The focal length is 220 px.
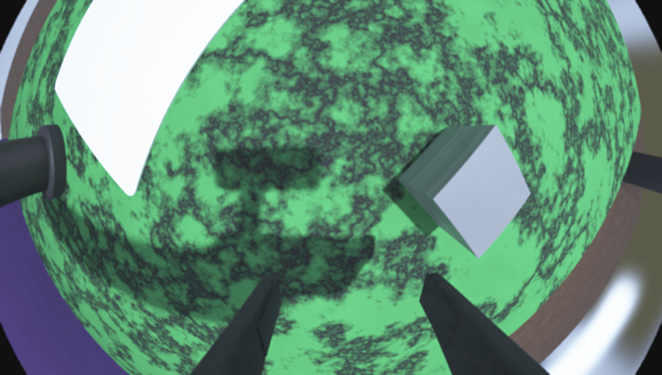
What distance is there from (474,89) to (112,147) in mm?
278

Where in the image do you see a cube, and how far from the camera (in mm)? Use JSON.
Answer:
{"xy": [468, 184], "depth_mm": 84}

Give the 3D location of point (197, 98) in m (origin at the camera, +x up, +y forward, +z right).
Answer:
(0.057, 0.116, -0.085)

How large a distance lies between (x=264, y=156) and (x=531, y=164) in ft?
0.680

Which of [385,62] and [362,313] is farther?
[362,313]

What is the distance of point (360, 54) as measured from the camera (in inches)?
4.51

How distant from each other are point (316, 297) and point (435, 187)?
0.114m

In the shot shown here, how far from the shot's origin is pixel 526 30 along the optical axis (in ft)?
0.349

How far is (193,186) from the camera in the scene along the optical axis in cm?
12.8

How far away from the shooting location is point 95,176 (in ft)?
0.401

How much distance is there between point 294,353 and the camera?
6.41 inches

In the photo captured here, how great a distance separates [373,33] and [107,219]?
268 millimetres

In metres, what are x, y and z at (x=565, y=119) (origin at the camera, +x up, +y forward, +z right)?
(0.067, 0.124, 0.233)

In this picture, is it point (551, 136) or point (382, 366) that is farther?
point (382, 366)

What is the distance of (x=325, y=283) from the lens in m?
0.145

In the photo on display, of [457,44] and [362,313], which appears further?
[362,313]

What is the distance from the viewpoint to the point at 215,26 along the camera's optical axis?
104mm

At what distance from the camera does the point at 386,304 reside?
15.2 cm
